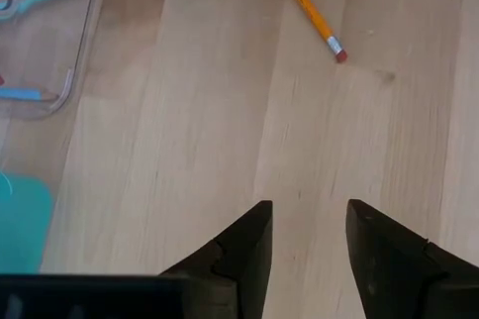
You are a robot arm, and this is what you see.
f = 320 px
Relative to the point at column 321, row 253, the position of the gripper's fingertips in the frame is higher.
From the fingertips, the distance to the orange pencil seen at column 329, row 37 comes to 18.0 cm.
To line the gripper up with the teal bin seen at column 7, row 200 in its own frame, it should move 17.1 cm left and 3.0 cm down.
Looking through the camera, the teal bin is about 18.5 cm away.
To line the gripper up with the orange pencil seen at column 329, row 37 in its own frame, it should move 2.5 cm right and 6.1 cm up.
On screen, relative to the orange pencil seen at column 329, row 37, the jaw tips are lower.
